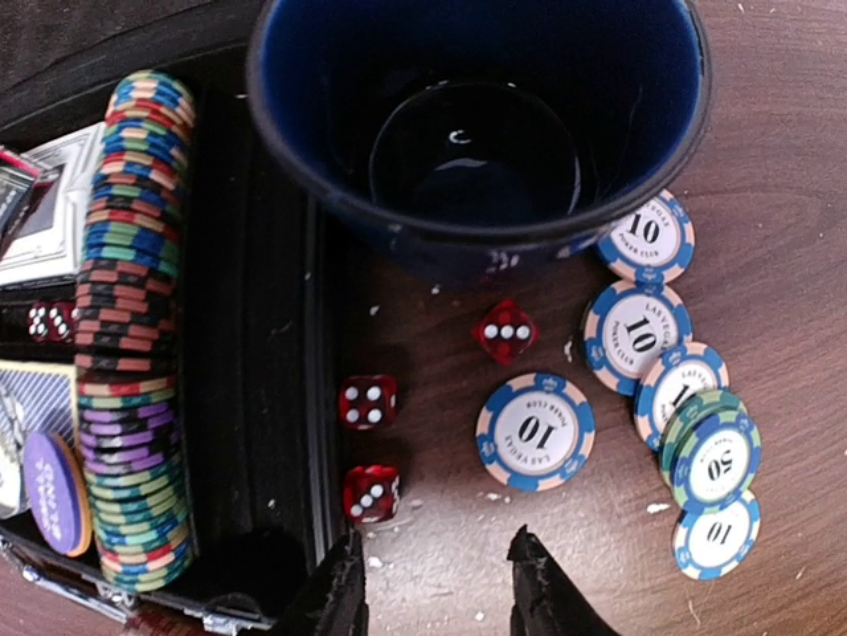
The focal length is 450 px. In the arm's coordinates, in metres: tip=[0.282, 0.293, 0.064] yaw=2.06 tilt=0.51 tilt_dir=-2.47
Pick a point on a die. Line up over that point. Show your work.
Die: at (368, 396)
Going straight down, the gripper lands at: (452, 489)
Gap right in the image ≈ -0.024 m
Gap up in the image ≈ 0.034 m
Image right, in the arm's axes = (cos(yaw), sin(yaw)) = (cos(2.06), sin(2.06)) = (-0.470, 0.883)
Image up, in the arm's axes = (-sin(yaw), cos(yaw)) = (-0.883, -0.470)
Move = gap right × image right + gap up × image up = -0.024 × (-0.470, 0.883) + 0.034 × (-0.883, -0.470) = (-0.019, -0.037) m
Goal = tip + move = (0.282, 0.293) + (-0.019, -0.037) = (0.263, 0.256) m
Distance to move = √((-0.019)² + (-0.037)²) = 0.042 m
Lined up before the move (within 0.02 m)? 0.042 ≥ 0.02, so no
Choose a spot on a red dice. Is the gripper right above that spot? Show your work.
Red dice: at (372, 489)
Going straight down, the gripper lands at: (452, 489)
Gap right in the image ≈ -0.024 m
Gap up in the image ≈ 0.004 m
Image right, in the arm's axes = (cos(yaw), sin(yaw)) = (cos(2.06), sin(2.06)) = (-0.470, 0.883)
Image up, in the arm's axes = (-sin(yaw), cos(yaw)) = (-0.883, -0.470)
Move = gap right × image right + gap up × image up = -0.024 × (-0.470, 0.883) + 0.004 × (-0.883, -0.470) = (0.008, -0.023) m
Goal = tip + move = (0.282, 0.293) + (0.008, -0.023) = (0.290, 0.270) m
Distance to move = √(0.008² + (-0.023)²) = 0.024 m
Lined up (within 0.02 m)? 0.024 ≥ 0.02, so no
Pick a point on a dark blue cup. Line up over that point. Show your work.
Dark blue cup: at (622, 69)
Going straight down, the gripper lands at: (452, 489)
Gap right in the image ≈ 0.051 m
Gap up in the image ≈ 0.118 m
Image right, in the arm's axes = (cos(yaw), sin(yaw)) = (cos(2.06), sin(2.06)) = (-0.470, 0.883)
Image up, in the arm's axes = (-sin(yaw), cos(yaw)) = (-0.883, -0.470)
Move = gap right × image right + gap up × image up = 0.051 × (-0.470, 0.883) + 0.118 × (-0.883, -0.470) = (-0.128, -0.010) m
Goal = tip + move = (0.282, 0.293) + (-0.128, -0.010) = (0.154, 0.283) m
Distance to move = √((-0.128)² + (-0.010)²) = 0.128 m
Lined up before the move (within 0.02 m)? 0.128 ≥ 0.02, so no
